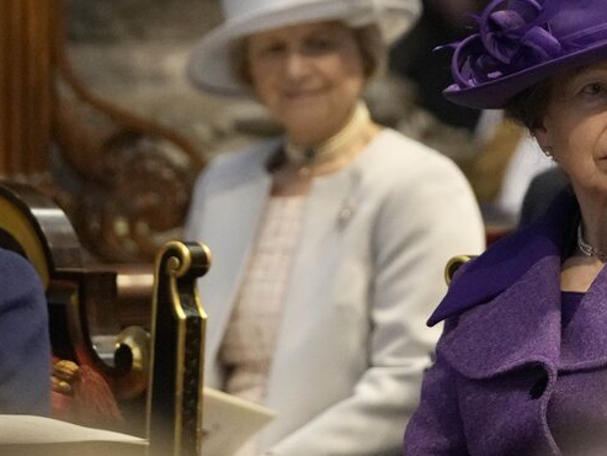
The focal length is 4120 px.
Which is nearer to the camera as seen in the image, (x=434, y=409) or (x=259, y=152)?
(x=434, y=409)

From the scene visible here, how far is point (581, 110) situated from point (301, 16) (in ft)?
10.6

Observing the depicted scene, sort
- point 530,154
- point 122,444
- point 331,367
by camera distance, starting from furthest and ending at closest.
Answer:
point 530,154 → point 331,367 → point 122,444

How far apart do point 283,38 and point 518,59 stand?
3.30 metres

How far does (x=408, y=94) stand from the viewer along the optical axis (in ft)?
45.6

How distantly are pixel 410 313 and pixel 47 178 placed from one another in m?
2.70

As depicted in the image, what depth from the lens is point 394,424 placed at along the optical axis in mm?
8370

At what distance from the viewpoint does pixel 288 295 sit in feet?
28.9

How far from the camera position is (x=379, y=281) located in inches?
337

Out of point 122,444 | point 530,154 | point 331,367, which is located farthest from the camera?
point 530,154

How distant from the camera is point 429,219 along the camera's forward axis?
8.55 m

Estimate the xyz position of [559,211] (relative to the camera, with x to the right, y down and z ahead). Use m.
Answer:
(0.39, -0.03, 6.23)

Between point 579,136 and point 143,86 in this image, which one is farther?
point 143,86

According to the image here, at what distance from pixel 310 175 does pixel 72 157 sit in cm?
215

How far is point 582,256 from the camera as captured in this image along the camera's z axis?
6.12 m

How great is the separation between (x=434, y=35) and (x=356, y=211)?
10463 mm

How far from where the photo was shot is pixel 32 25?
1093 cm

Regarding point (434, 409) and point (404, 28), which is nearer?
point (434, 409)

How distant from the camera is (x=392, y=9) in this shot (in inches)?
363

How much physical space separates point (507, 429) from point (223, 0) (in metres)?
3.95

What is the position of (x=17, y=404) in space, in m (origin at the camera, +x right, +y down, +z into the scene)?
(-0.45, 0.28, 6.47)

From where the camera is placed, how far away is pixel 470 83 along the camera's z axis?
6067 mm

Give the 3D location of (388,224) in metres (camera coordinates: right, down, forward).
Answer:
(0.18, -0.01, 8.62)
